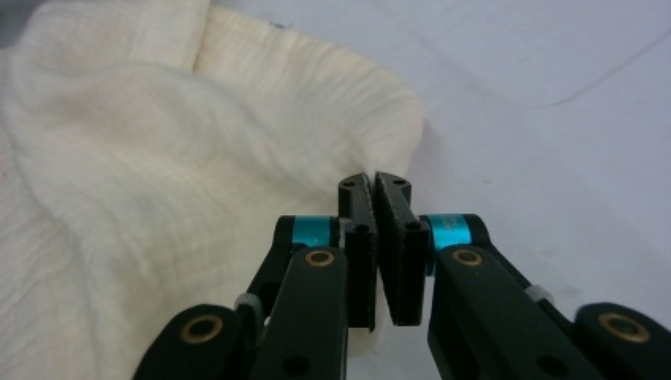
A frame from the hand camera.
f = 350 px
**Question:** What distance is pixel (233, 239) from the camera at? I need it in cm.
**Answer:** 14.5 centimeters

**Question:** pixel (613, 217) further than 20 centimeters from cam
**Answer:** nope

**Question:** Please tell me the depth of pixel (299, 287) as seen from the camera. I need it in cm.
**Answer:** 6.2 centimeters

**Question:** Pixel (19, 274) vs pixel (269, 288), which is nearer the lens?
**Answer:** pixel (269, 288)

